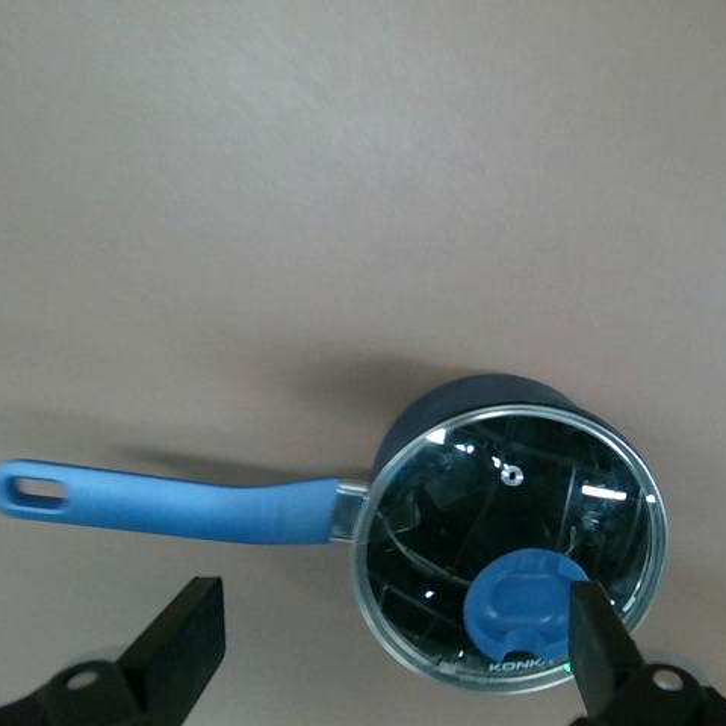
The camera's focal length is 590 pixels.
If the image were rotated 180 degrees, which side of the knob would the handle be on, left or right?
=> right
If the gripper visits the handle and then comes home, is the homeward part of the trip rightward as seen from the wrist camera?
=> yes
Which direction, left or right, do you sweep the knob to get it farther from the gripper, as the camera sees it?
=> right
